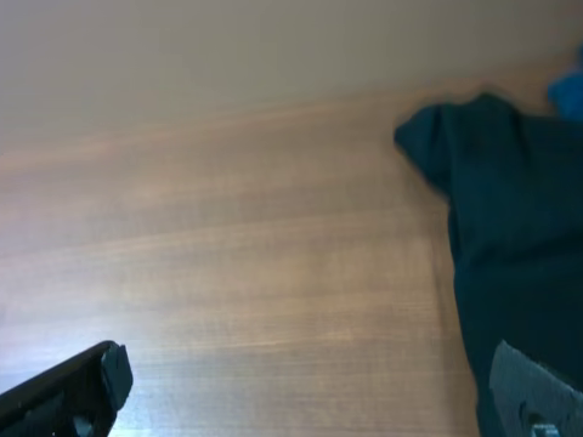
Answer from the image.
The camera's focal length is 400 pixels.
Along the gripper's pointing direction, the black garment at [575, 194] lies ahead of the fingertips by 24.3 centimetres.
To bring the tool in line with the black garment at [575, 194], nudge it right.
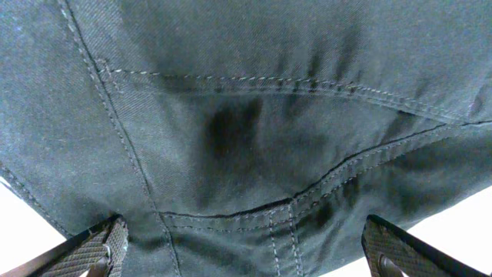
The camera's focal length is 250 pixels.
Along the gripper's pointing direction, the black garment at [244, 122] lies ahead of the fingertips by 1.9 centimetres.
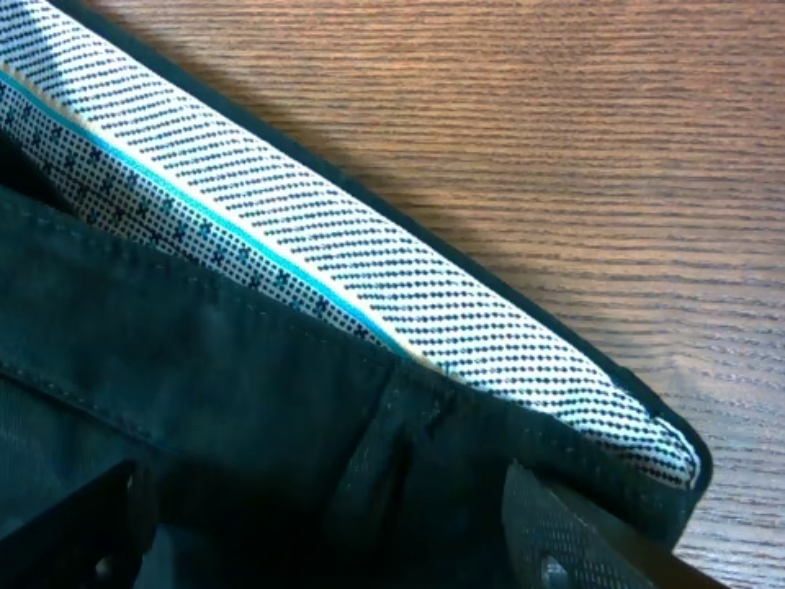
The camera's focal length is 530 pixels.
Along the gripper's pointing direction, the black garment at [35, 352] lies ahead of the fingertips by 4.0 centimetres.
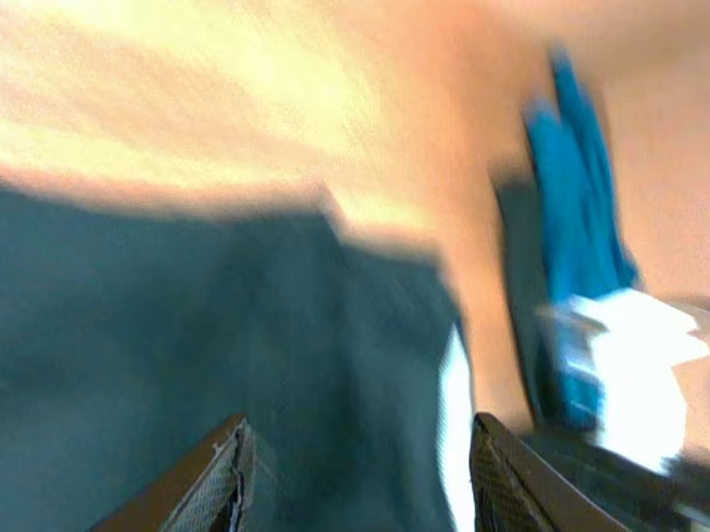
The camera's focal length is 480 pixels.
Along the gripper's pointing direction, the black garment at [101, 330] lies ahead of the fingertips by 11.5 centimetres.
